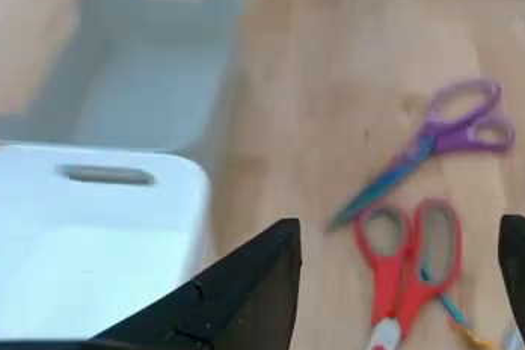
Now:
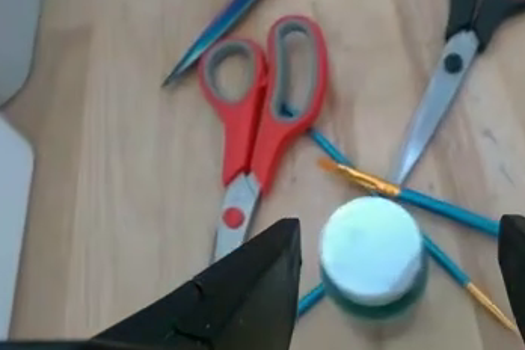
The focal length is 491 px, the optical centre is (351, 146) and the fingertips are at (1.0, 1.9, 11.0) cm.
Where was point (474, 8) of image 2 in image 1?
out of view
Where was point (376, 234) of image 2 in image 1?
out of view
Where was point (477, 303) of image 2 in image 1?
out of view
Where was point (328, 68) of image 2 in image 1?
[460, 247]
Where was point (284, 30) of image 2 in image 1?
[429, 209]
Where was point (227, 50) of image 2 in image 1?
[378, 211]
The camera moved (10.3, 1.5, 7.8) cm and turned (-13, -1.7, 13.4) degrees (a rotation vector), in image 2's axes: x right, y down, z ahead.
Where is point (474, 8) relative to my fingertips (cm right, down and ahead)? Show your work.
Same point in image 1: out of view, so can't triangulate
Depth ~ 27.2 cm
Right of the camera = (x - centre x) * depth / focal length = (474 - 351) * 27.2 / 491 = 6.8 cm
Down from the camera = (y - centre y) * depth / focal length = (8 - 146) * 27.2 / 491 = -7.6 cm
From the fingertips = (right, down, depth) - fingertips = (6.8, -7.6, 27.2) - (1.0, 1.9, 11.0) = (5.8, -9.5, 16.2) cm
Between the fingers? no
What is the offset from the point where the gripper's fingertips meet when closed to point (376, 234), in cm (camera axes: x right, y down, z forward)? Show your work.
Same point in image 1: out of view, so can't triangulate
Depth ~ 13.0 cm
Right of the camera = (x - centre x) * depth / focal length = (376 - 351) * 13.0 / 491 = 0.7 cm
Down from the camera = (y - centre y) * depth / focal length = (234 - 146) * 13.0 / 491 = 2.3 cm
From the fingertips = (right, down, depth) - fingertips = (0.7, 2.3, 13.0) - (1.0, 1.9, 11.0) = (-0.3, 0.4, 2.0) cm
Between the fingers? no
